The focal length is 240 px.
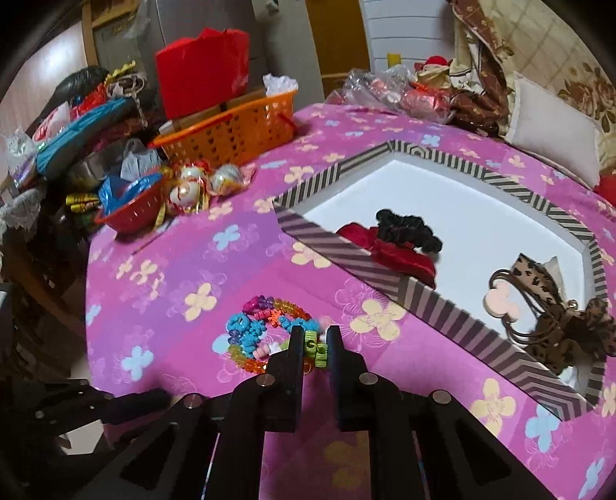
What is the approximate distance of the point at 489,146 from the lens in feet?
1.207

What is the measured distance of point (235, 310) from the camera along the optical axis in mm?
188

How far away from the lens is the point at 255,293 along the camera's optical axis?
19.8 cm

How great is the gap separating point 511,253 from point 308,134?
479 mm

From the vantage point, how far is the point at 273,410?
0.221ft

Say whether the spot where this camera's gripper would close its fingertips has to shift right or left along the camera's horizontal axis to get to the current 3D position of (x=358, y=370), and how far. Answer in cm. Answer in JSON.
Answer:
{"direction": "right", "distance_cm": 1.8}

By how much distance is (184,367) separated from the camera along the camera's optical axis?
158 mm

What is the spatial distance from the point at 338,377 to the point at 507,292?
0.170 meters

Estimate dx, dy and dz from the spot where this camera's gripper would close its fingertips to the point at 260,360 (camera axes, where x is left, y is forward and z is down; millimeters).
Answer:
(35, 22, 23)

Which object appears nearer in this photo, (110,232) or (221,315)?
(221,315)

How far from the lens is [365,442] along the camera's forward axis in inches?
4.28

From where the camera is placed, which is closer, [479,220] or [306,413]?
[306,413]

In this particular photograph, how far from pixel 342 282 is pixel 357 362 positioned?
0.340 ft

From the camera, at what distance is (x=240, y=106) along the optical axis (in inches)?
13.30

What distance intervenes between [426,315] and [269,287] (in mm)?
127

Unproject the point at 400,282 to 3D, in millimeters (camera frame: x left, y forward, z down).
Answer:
(-58, 143, 5)

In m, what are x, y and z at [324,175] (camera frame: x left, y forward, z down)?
(-0.017, 0.249, -0.109)

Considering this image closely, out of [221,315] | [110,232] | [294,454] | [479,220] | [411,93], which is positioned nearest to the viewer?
[294,454]

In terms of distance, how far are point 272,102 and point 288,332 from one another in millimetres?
433

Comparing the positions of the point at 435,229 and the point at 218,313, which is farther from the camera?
the point at 435,229

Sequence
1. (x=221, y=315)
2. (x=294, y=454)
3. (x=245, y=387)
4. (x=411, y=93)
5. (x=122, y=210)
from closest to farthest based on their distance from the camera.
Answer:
(x=245, y=387) < (x=294, y=454) < (x=221, y=315) < (x=122, y=210) < (x=411, y=93)

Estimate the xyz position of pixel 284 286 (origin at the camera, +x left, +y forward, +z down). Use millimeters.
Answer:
(21, 197, 11)

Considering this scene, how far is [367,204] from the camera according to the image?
252 millimetres

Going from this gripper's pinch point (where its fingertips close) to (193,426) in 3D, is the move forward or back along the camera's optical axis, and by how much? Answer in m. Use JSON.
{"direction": "back", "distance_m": 0.076}

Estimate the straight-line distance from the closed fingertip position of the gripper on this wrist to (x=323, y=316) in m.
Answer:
0.043

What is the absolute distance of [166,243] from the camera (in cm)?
28.2

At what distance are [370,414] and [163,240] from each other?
33.5 cm
